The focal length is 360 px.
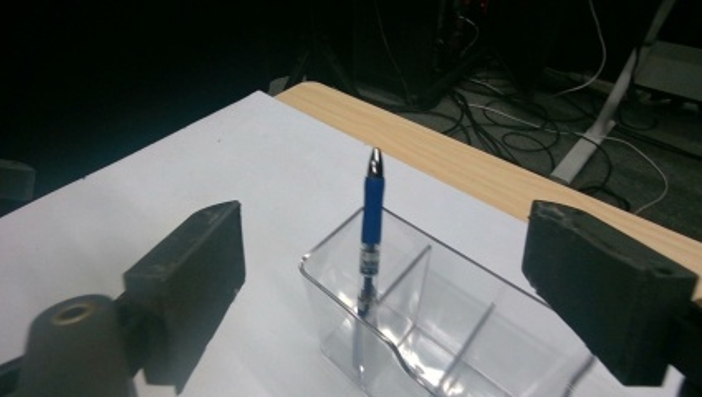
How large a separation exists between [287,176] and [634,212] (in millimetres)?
1216

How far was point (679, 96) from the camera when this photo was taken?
1292 millimetres

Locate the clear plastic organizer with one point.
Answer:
(464,330)

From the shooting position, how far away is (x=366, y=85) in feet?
5.294

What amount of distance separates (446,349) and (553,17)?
1338 millimetres

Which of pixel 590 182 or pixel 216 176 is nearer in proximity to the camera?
pixel 216 176

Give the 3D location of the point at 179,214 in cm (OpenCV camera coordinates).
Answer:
(-16.5, 1.6, 34.8)

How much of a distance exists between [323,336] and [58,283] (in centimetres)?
23.5

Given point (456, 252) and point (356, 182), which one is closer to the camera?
point (456, 252)

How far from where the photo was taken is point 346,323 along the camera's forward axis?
175 mm

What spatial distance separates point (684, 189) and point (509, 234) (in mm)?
1299

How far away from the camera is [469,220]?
32.8 cm

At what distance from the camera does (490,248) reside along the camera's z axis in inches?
12.02

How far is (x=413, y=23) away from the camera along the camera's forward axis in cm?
131.1

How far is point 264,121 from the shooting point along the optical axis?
45.9cm

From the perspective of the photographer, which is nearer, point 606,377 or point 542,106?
point 606,377

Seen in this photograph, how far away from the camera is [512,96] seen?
1616 mm

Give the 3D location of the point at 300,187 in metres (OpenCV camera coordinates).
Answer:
(-0.051, -0.010, 0.369)
